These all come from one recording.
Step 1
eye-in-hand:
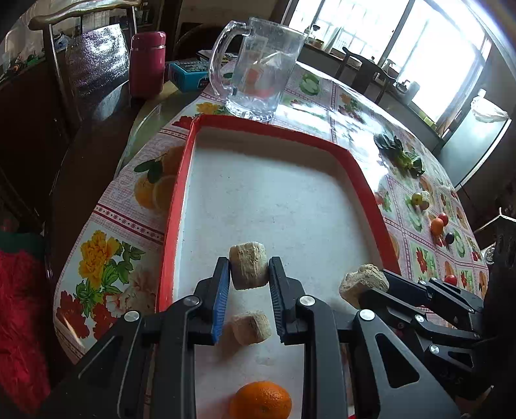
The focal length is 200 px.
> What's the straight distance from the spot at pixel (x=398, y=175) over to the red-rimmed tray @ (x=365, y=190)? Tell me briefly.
Roughly 8.7 in.
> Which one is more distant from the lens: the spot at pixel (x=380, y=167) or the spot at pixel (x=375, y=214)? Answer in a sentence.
It's the spot at pixel (x=380, y=167).
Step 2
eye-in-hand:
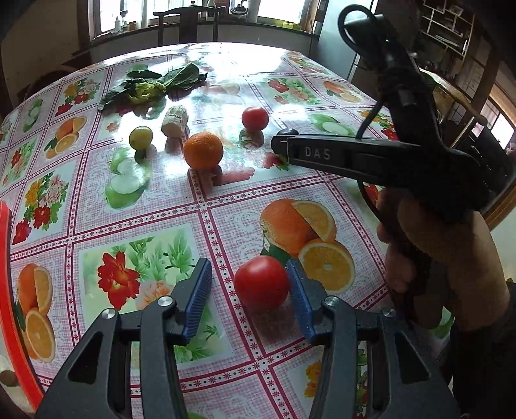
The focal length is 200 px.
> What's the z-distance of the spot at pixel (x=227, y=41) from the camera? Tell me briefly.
Approximately 40.4 in.
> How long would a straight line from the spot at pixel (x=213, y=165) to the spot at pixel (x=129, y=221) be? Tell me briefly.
About 3.4 in apart.
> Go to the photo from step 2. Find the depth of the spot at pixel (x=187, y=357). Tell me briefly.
About 3.5 in from the camera.
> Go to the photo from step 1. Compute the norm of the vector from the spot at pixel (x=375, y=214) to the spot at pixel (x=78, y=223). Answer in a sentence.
I'd say 12.6 in.
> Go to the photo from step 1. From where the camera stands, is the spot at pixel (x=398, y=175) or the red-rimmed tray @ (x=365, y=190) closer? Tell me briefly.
the red-rimmed tray @ (x=365, y=190)
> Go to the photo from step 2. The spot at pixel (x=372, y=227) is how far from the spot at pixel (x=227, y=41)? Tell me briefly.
Roughly 59.2 in.
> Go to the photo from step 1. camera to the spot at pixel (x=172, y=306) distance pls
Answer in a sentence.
Its depth is about 2.9 in.
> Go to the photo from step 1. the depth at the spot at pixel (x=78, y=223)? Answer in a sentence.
The camera is 5.5 in from the spot at pixel (x=78, y=223).
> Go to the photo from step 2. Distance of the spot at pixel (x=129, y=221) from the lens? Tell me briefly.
About 5.3 in.
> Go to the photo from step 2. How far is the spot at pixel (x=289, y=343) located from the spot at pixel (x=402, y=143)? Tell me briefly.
Around 5.2 in, point to point.
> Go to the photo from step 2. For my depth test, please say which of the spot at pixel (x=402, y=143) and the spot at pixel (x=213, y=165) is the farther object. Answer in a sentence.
The more distant is the spot at pixel (x=213, y=165).
